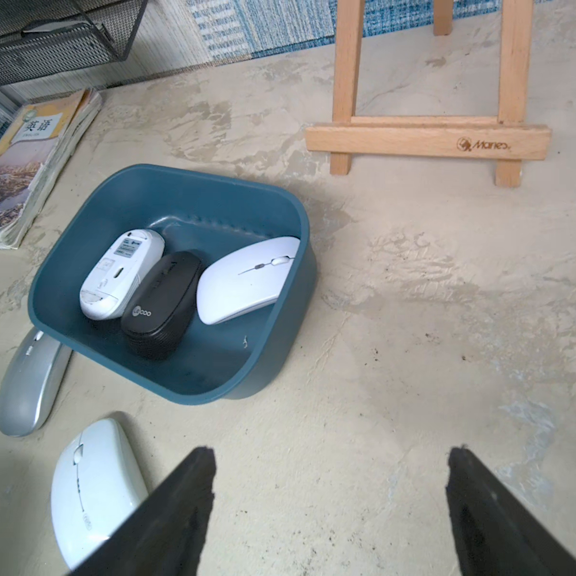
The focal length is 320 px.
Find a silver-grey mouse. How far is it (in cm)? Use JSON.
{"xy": [36, 368], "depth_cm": 30.8}
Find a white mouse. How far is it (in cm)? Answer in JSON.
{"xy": [241, 282], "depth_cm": 28.0}
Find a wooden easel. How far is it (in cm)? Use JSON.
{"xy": [497, 138], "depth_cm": 23.9}
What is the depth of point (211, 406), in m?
0.273
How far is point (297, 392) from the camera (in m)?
0.259
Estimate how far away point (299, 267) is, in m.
0.230
